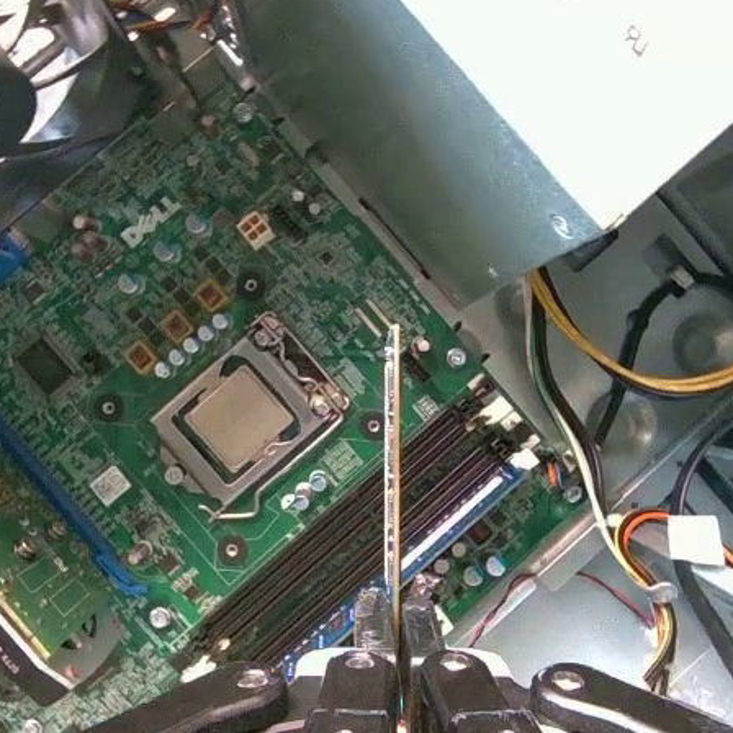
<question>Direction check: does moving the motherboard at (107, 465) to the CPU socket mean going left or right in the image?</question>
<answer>right</answer>
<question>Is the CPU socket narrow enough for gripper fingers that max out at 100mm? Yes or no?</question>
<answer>Yes</answer>
